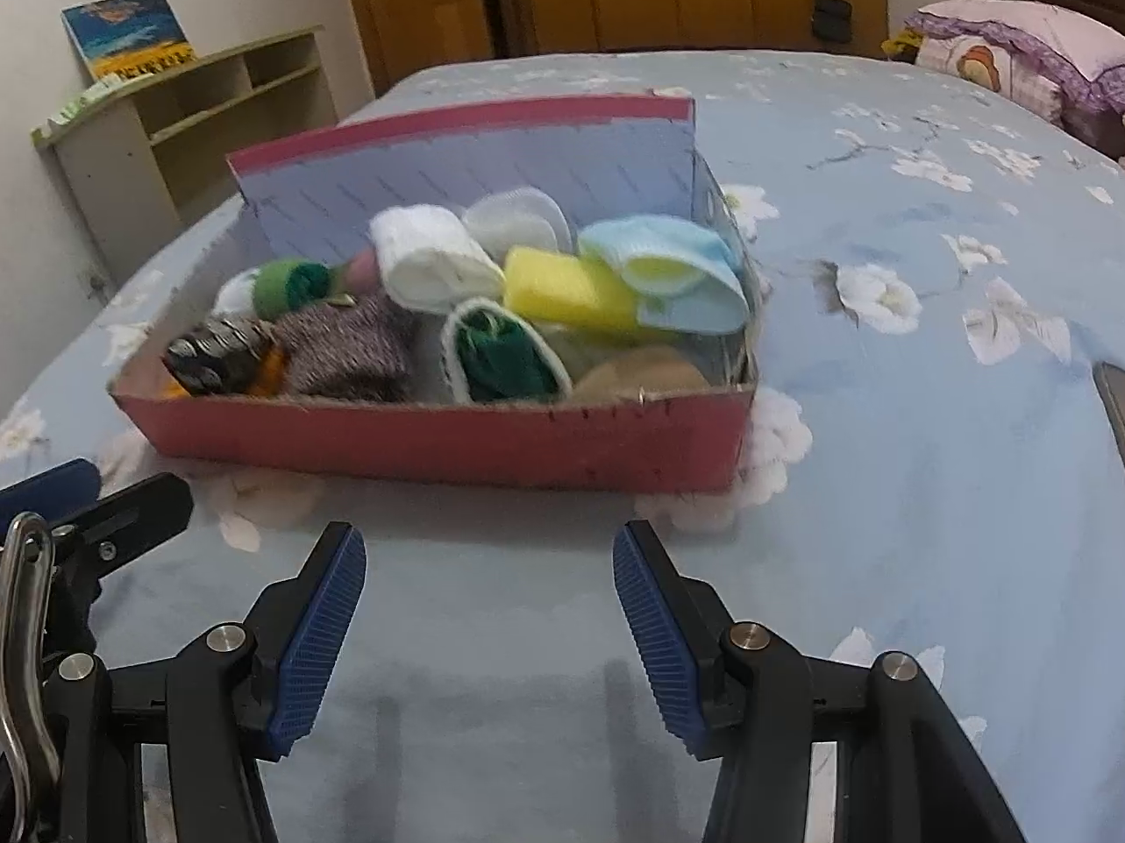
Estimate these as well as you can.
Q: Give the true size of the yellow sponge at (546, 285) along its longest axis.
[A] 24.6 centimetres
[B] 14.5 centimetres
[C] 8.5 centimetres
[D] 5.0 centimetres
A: [D]
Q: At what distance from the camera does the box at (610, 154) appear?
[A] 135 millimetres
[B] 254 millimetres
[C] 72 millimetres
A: [B]
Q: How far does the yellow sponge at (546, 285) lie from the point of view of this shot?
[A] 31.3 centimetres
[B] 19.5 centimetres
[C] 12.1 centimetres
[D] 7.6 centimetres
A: [B]
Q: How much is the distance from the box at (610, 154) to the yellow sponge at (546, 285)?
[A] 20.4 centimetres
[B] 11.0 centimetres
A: [B]
